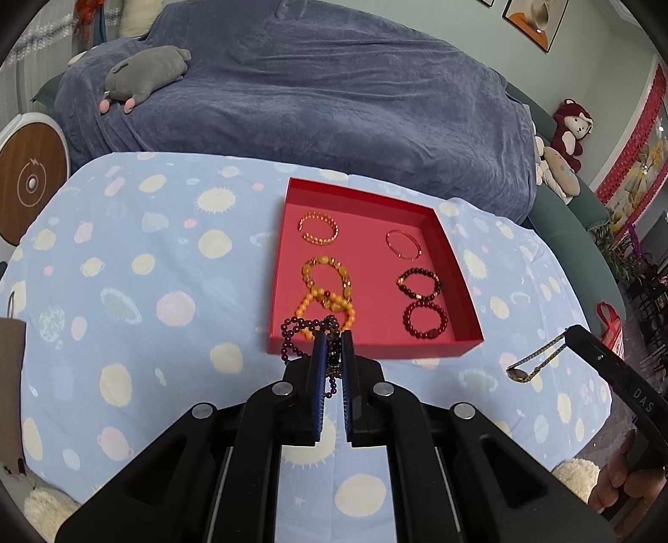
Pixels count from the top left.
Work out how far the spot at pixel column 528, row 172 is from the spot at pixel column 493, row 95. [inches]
approx. 19.6in
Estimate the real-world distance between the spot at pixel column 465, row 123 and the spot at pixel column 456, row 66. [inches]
approx. 15.8in
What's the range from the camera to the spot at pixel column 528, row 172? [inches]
approx. 40.9in
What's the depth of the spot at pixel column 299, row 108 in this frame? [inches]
approx. 30.6in
